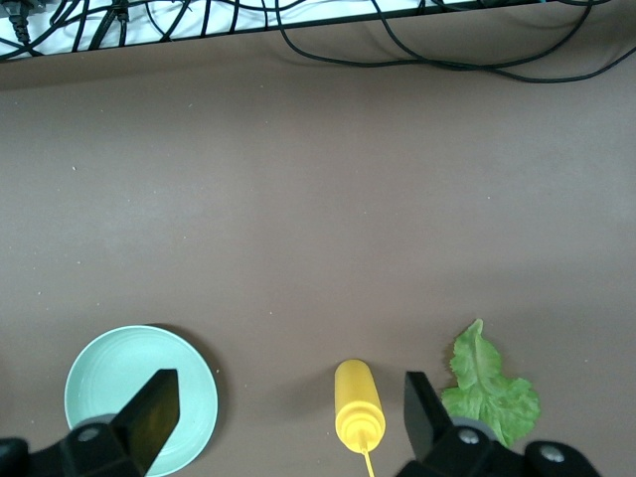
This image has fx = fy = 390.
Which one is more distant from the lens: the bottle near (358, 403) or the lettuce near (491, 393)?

The lettuce is further away.

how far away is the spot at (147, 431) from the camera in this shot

It's 122 millimeters away.

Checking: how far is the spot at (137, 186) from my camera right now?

The camera is 506 millimeters from the spot at (137, 186).

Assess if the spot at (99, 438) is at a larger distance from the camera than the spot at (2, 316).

no

